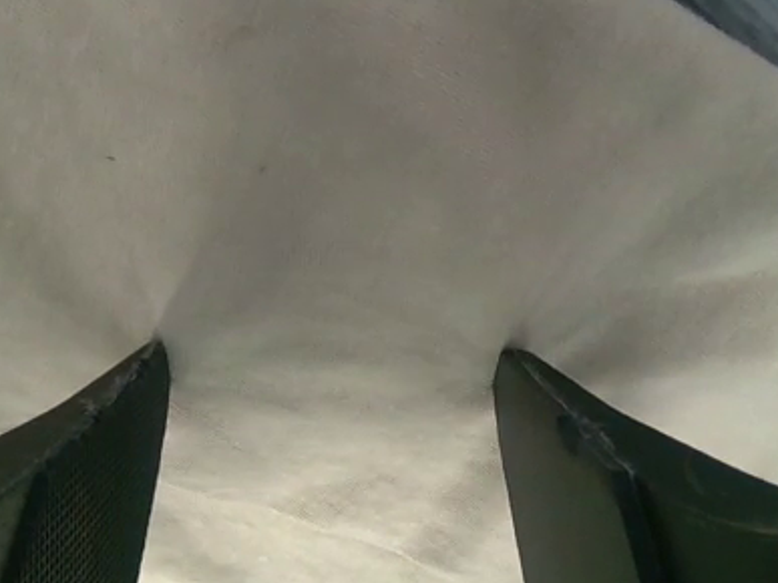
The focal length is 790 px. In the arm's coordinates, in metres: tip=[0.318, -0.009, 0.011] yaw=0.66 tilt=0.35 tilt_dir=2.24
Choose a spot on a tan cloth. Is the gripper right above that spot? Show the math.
Tan cloth: pixel (93, 69)
Spot straight below the gripper: (338, 358)
Offset right in the picture: about -0.037 m
Offset up in the picture: about 0.057 m
Picture right, in the arm's axes = (cos(yaw), sin(yaw)) = (cos(0.66), sin(0.66)) = (0.790, 0.613)
Picture up, in the arm's axes = (-sin(yaw), cos(yaw)) = (-0.613, 0.790)
Move = offset right * picture right + offset up * picture up = -0.037 * (0.790, 0.613) + 0.057 * (-0.613, 0.790) = (-0.064, 0.022) m
New position = tip + move = (0.318, -0.009) + (-0.064, 0.022) = (0.254, 0.013) m
Distance to move = sqrt((-0.064)^2 + 0.022^2) = 0.068 m
Lined up (within 0.02 m)? 0.068 >= 0.02, so no
